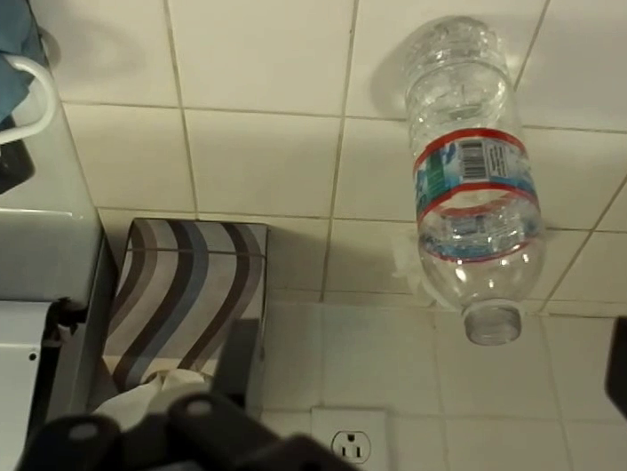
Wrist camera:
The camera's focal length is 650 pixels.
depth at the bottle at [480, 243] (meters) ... 0.308
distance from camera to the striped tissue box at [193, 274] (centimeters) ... 51.8
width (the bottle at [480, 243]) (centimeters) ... 5.8
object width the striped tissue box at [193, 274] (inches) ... 4.5
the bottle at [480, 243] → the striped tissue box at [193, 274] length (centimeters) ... 27.5
